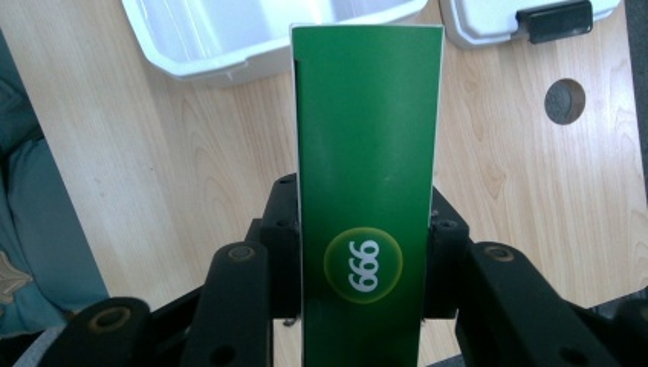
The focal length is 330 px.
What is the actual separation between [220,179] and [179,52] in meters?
0.119

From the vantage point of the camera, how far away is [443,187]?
35.3 cm

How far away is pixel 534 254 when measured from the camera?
37.8 cm

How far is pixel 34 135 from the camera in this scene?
412 millimetres

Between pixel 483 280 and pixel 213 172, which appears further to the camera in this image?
pixel 213 172

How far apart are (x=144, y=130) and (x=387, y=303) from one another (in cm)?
30.3

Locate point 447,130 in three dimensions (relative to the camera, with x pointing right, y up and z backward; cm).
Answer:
(12.9, 5.4, -34.5)

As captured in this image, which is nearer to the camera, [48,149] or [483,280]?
[483,280]

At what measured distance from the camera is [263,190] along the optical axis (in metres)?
0.329

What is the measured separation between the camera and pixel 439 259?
0.256ft

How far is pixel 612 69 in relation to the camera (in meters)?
0.361

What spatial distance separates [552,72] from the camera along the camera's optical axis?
1.156ft

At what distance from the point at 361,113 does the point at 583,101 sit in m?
0.412

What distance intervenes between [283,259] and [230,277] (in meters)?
0.016

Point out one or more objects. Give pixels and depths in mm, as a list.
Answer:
- box [367, 175]: 71 mm

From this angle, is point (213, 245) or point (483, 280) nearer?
point (483, 280)

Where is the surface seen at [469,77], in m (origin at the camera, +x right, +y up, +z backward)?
(0.151, 0.109, -0.341)

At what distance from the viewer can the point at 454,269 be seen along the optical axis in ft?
0.258
